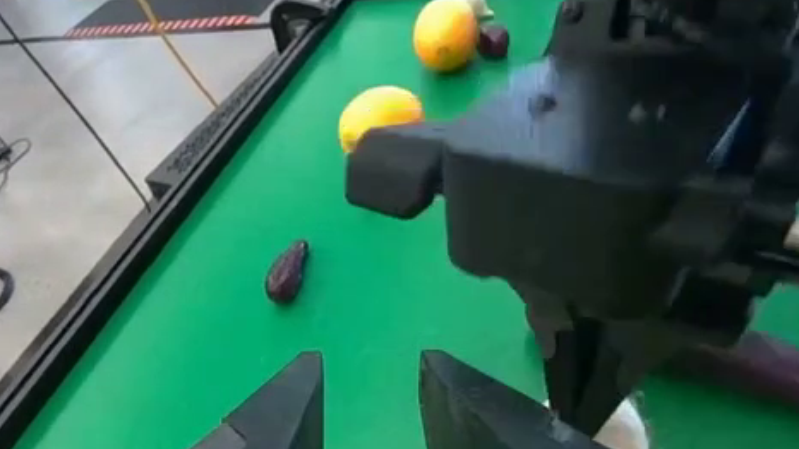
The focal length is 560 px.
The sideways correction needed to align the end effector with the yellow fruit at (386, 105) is 4.1 cm to the right.
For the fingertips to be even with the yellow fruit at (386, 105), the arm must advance 36.4 cm.
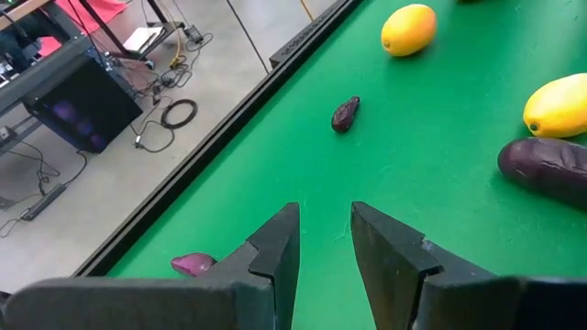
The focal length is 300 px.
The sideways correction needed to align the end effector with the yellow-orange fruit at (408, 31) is 13.0 cm to the right.
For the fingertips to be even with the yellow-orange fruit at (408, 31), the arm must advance 31.1 cm.
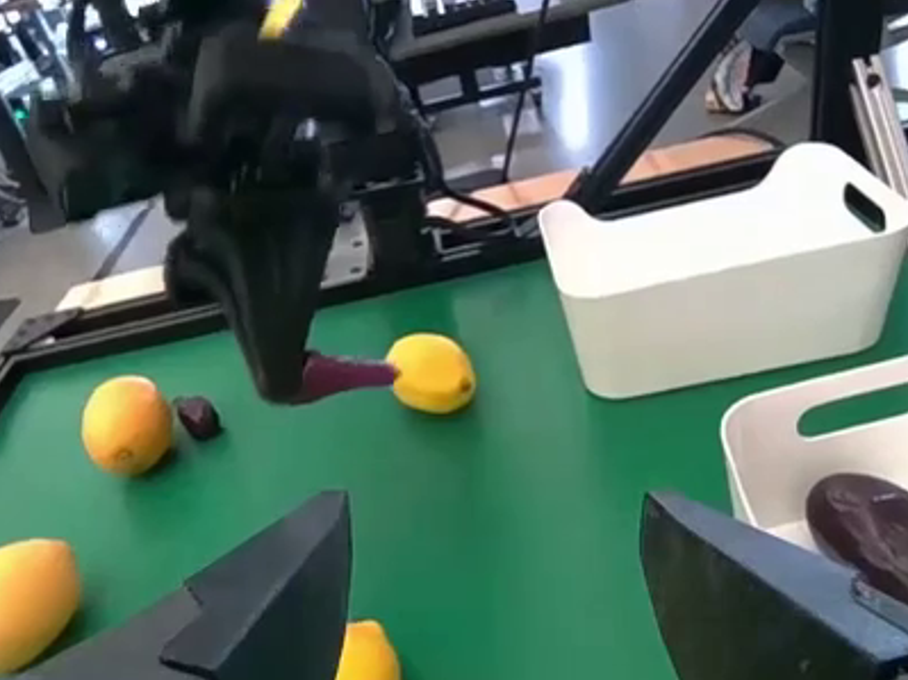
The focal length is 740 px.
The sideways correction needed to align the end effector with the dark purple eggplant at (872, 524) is 16.5 cm to the right.
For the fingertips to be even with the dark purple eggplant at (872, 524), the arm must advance 16.5 cm.
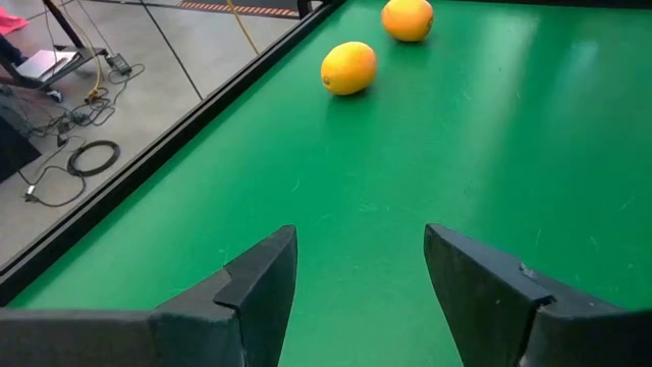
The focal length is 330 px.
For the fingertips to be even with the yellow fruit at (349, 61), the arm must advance 31.0 cm.
